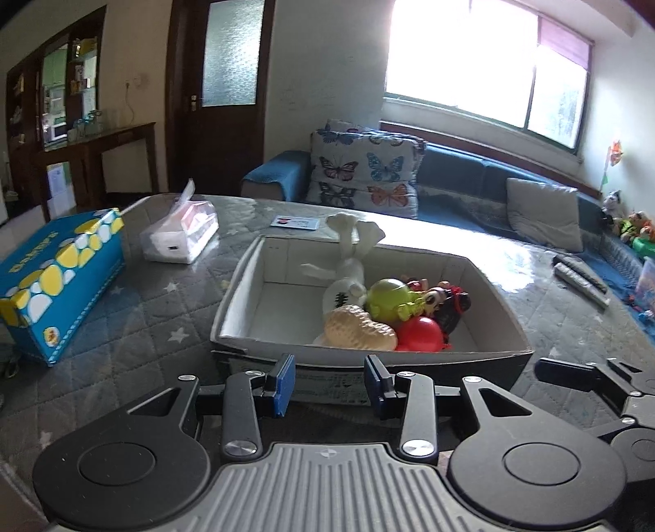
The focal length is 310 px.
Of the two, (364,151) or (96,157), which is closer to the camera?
(364,151)

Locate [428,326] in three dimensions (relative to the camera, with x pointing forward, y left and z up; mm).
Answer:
(285, -95, -37)

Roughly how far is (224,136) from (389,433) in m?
2.420

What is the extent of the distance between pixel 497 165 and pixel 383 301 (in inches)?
76.72

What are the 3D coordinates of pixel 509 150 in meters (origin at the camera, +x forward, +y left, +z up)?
(2.148, -1.576, 1.213)

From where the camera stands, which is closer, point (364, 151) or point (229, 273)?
point (229, 273)

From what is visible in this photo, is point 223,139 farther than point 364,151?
Yes

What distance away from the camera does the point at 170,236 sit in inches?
15.58

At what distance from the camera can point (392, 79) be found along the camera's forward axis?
85.69 inches

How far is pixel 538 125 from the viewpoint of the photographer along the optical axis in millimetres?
2093

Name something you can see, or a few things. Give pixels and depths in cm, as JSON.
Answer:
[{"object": "white doll", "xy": [348, 266], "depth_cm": 34.9}, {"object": "open cardboard box", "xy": [245, 282], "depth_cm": 30.0}, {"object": "soft tissue pack", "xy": [180, 237], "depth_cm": 39.8}, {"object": "beige peanut toy", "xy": [357, 330], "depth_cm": 26.6}, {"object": "red toy", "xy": [420, 334], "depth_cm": 28.0}, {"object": "card", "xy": [294, 222], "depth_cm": 57.5}]

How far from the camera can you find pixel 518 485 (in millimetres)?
43

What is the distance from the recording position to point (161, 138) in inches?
76.33

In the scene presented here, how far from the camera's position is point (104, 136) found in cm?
142.9

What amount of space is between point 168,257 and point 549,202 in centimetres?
211.0

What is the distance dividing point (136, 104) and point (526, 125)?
11.265 feet

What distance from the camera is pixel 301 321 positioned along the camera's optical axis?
1.123 feet

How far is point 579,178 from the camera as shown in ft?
6.677
